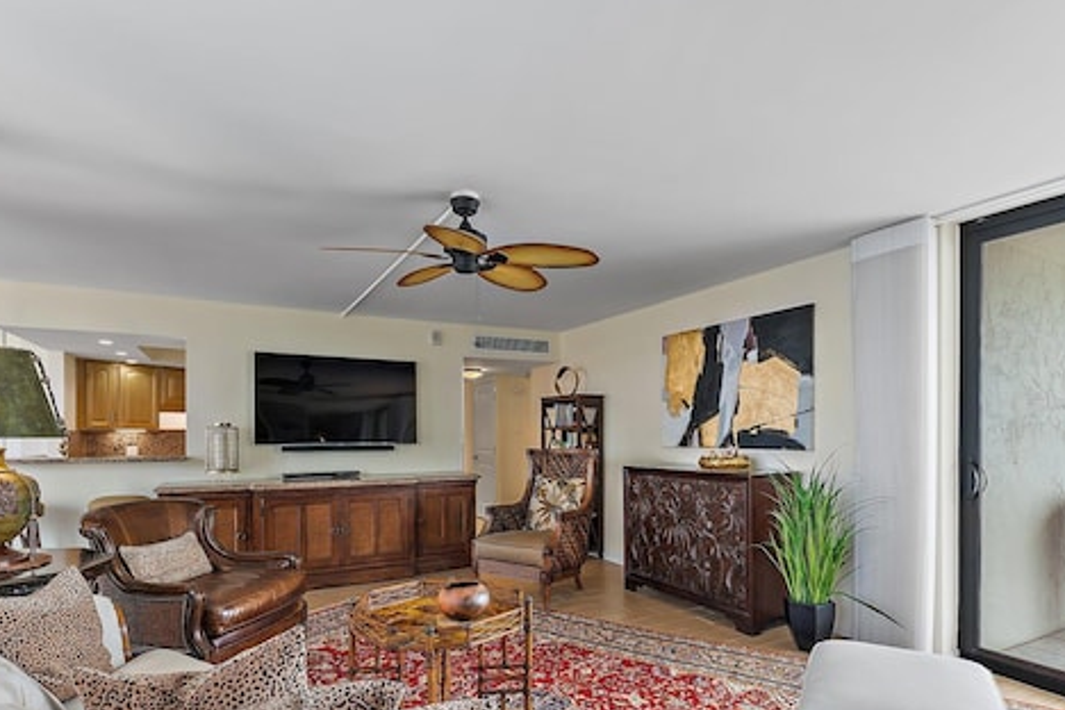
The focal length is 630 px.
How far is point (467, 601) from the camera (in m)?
2.35
